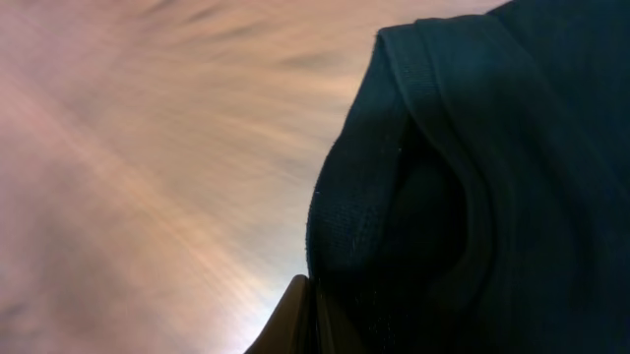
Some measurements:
Prompt: Give the depth of the spot at (563, 208) relative to the camera. I need it in mm.
Response: 124 millimetres

Prompt: Tell me how far into the scene the black T-shirt at (492, 147) sits, measured from the camera. I need it in mm.
Response: 132 millimetres

Prompt: Estimate the distance that separates the spot at (87, 255) and the black T-shirt at (492, 147). I need it in mm.
Response: 270 millimetres

Prompt: Give the depth of the spot at (87, 255) relative to the camera. I need it in mm.
Response: 233 millimetres

Prompt: At what distance from the camera does the spot at (613, 324) appear, in mm?
Response: 120 millimetres

Prompt: If you stretched a string from the spot at (448, 109) straight to the spot at (185, 290), how long would it be, in mm?
Response: 181 millimetres

